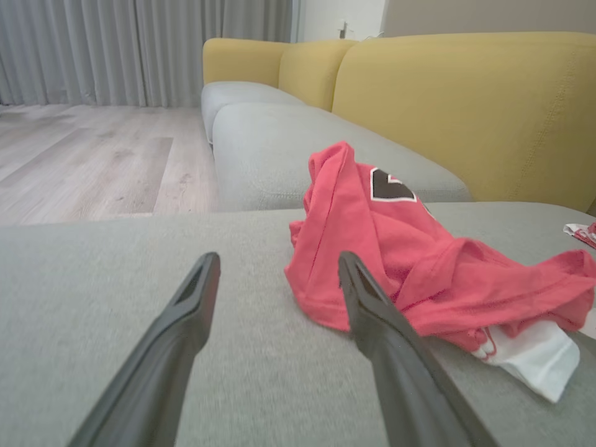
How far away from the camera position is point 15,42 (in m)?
2.642

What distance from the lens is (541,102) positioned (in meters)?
0.648

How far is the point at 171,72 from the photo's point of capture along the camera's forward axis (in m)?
3.159

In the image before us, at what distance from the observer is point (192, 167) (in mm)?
1628

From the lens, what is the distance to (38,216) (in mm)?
1033

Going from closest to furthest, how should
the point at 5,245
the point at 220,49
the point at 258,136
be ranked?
the point at 5,245, the point at 258,136, the point at 220,49

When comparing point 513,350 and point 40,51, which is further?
point 40,51

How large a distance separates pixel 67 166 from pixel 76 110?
1.741m

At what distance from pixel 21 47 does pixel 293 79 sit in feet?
9.024

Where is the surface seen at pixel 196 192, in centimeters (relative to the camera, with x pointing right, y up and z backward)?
(-46.0, 14.3, -135.5)

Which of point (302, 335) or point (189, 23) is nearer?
point (302, 335)

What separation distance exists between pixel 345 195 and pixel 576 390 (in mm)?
219

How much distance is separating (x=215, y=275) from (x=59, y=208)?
4.440ft

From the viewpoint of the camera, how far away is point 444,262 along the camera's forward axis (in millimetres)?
236

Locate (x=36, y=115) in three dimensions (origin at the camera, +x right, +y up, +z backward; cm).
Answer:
(-228.7, 95.1, -247.0)

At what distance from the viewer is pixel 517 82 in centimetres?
68.7

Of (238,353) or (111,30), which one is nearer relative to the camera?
(238,353)

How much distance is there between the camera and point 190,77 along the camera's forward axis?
3.234 m

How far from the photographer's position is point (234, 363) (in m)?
0.200

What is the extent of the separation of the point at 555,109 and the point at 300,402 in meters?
0.769

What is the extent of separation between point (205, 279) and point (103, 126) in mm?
2789

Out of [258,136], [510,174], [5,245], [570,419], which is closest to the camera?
[570,419]

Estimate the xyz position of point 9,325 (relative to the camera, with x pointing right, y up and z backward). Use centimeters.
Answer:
(-22.2, -7.8, -20.7)
